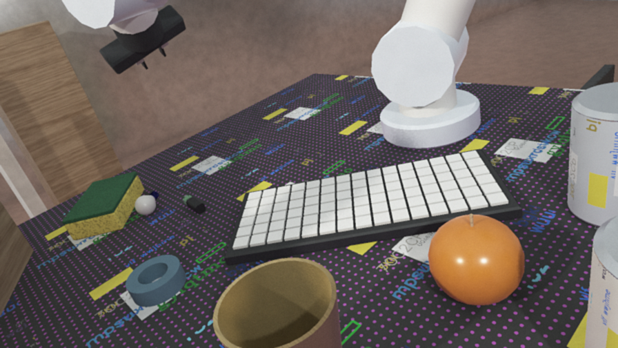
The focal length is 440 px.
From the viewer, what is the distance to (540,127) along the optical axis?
56.7 centimetres

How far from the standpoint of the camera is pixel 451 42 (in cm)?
52.9

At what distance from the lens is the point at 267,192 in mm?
554

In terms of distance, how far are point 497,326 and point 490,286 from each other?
0.121ft

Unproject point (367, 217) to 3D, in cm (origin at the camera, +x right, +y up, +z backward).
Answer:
(6.1, -4.5, -45.7)

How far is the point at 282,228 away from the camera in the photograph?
0.48m

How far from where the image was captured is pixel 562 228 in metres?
0.40

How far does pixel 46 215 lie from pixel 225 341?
1.881 ft

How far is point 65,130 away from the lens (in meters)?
2.19

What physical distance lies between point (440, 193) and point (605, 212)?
0.14 metres

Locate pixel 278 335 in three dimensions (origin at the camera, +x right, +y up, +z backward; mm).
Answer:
(-22, -121, -330)

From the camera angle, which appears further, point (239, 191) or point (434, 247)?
point (239, 191)

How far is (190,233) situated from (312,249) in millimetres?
179

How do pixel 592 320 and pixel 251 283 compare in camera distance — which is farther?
pixel 251 283

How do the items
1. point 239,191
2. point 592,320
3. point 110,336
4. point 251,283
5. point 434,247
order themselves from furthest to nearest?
1. point 239,191
2. point 110,336
3. point 434,247
4. point 251,283
5. point 592,320

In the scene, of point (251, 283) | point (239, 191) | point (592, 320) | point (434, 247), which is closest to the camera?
point (592, 320)

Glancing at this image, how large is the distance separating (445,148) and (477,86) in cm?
21.7

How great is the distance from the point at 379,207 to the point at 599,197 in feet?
0.64

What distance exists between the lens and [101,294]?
48.1 cm

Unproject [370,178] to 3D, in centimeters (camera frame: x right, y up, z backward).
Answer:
(7.3, -0.5, -52.5)

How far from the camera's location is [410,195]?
1.552 feet

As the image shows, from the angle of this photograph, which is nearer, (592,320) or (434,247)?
(592,320)

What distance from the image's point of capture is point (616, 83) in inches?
14.92
